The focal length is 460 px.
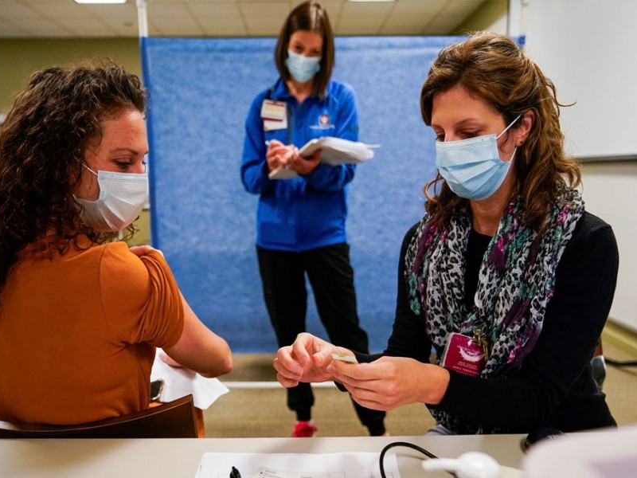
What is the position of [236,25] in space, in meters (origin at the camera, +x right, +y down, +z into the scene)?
(-1.11, -2.90, 6.21)

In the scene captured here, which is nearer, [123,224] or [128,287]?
[128,287]

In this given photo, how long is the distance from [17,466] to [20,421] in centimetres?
16

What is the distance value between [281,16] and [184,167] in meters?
4.22

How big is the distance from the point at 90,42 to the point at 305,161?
6.55 meters

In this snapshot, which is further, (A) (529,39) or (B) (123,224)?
(A) (529,39)

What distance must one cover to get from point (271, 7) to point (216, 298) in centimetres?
426

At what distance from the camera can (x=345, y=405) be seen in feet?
7.79

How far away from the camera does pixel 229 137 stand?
2534mm

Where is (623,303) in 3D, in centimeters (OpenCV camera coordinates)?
(189, 40, 287)

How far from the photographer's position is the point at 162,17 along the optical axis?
5.86 metres

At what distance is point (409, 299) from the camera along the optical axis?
1142mm

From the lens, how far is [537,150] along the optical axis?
1.01 meters

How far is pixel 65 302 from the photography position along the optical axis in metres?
0.75

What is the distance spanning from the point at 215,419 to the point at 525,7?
2573mm

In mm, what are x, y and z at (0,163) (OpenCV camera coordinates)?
(-599, -142, 853)

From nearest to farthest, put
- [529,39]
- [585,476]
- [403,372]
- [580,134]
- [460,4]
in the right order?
[585,476], [403,372], [580,134], [529,39], [460,4]

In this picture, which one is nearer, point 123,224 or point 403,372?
point 403,372

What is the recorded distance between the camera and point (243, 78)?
247cm

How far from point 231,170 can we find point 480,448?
83.0 inches

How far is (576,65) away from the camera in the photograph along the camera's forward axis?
320 cm

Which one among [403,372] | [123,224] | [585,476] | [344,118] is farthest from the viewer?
[344,118]

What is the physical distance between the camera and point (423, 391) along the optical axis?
80 cm
